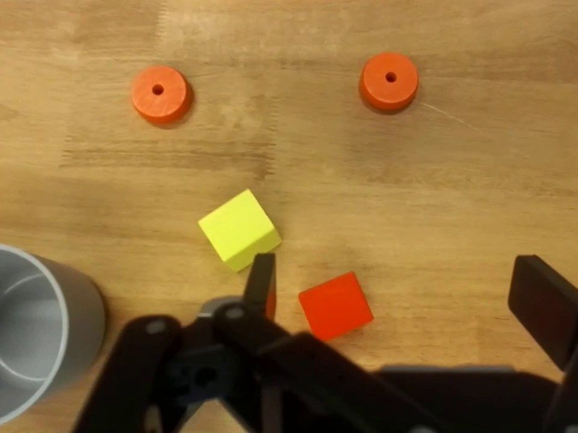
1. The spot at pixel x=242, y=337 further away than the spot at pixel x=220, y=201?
nope
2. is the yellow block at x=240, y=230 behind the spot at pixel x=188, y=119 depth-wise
nope
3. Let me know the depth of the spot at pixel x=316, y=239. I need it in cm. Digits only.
27.3
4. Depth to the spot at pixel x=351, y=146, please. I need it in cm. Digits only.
28.2
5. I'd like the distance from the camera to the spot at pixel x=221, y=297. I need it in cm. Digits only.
26.8
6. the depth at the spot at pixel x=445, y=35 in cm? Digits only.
29.2
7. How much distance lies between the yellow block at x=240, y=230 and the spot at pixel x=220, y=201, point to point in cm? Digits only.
4.1
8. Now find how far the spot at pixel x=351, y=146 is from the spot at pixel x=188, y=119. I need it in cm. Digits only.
10.7
